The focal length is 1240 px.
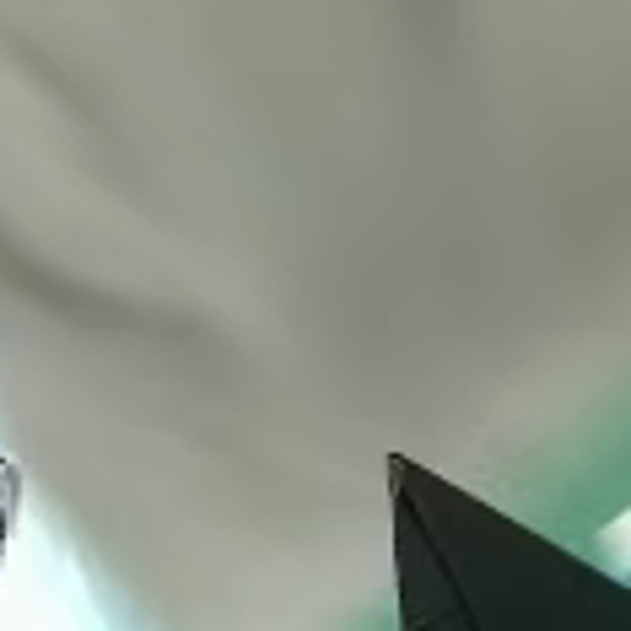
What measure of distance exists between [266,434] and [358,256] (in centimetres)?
7.0

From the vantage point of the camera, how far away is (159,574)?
1.458ft

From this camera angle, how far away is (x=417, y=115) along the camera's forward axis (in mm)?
425

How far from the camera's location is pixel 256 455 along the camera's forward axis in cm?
43.9

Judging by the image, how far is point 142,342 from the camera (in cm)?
42.3

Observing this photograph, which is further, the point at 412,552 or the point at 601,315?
the point at 601,315

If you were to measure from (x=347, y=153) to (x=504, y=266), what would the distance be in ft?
0.216

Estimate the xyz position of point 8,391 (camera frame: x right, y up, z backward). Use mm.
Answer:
(-107, -27, -424)

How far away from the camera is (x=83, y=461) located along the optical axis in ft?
1.423

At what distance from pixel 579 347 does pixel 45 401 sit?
7.28 inches

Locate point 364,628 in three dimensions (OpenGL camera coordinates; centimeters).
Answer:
(1.7, -11.2, -44.9)

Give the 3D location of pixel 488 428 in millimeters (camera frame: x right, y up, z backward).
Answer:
(59, -39, -443)

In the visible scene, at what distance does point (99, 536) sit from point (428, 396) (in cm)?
12.7

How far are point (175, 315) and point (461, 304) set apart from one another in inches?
3.86

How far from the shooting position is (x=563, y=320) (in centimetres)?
44.0

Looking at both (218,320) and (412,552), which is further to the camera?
(218,320)

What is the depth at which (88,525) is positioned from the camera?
1.443ft

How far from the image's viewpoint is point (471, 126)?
0.427 meters

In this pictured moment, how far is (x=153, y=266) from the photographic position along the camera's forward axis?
0.419 metres

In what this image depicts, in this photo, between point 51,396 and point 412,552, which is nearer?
point 412,552

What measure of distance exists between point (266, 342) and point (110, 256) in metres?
0.062
